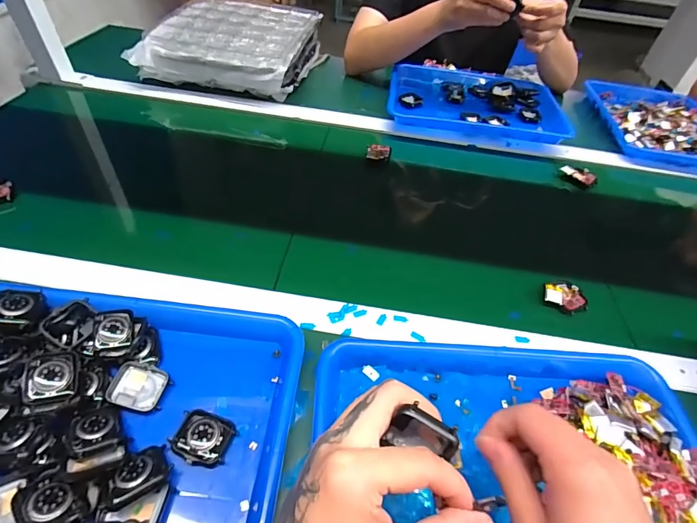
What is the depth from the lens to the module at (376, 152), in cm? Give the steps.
Opposite edges: (366, 152), (391, 152)
True size across the line of sight ≈ 4.2 cm
Apparent size = 391 - 366 = 25 px
Focal length ≈ 390 px
Distance from the camera = focal length × true size / apparent size = 390 × 4.2 / 25 = 65.5 cm
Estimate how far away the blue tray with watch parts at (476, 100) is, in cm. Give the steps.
Opposite edges: (387, 102), (572, 126)
True size across the line of sight ≈ 36.4 cm
Apparent size = √((572 - 387)² + (126 - 102)²) = 187 px
Distance from the camera = focal length × true size / apparent size = 390 × 36.4 / 187 = 75.9 cm
